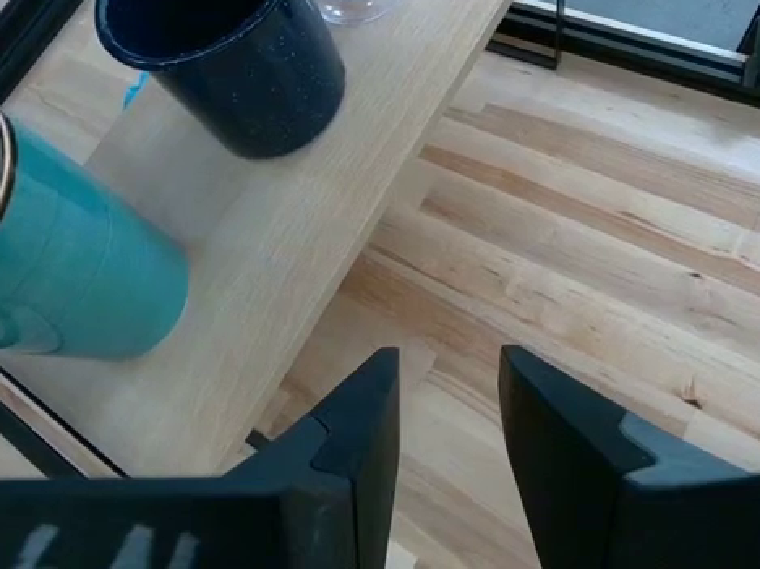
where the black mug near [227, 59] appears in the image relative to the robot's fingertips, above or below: above
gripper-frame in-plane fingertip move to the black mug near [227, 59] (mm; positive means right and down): -86, -65
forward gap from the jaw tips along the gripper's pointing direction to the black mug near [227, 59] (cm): 14.3
